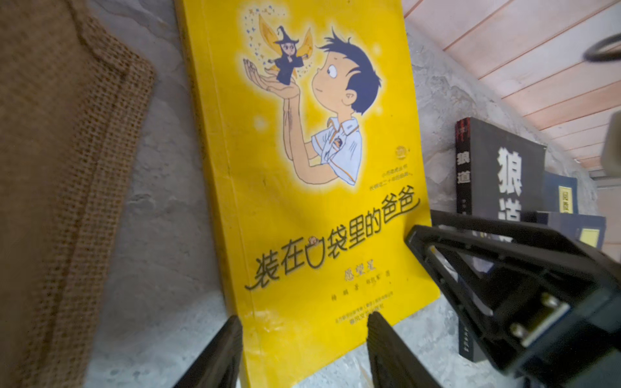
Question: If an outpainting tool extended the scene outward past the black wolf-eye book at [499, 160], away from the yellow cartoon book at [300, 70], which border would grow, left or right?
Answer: right

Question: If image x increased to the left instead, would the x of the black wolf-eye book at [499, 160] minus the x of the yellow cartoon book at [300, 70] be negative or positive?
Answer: negative

